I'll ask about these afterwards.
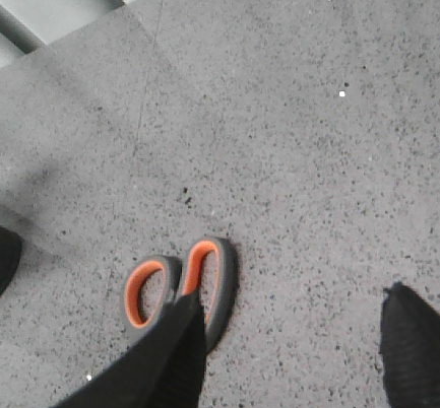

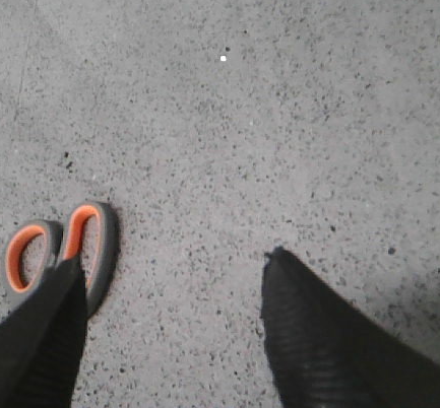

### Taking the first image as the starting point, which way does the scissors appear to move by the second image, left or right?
left

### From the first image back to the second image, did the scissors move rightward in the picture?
no

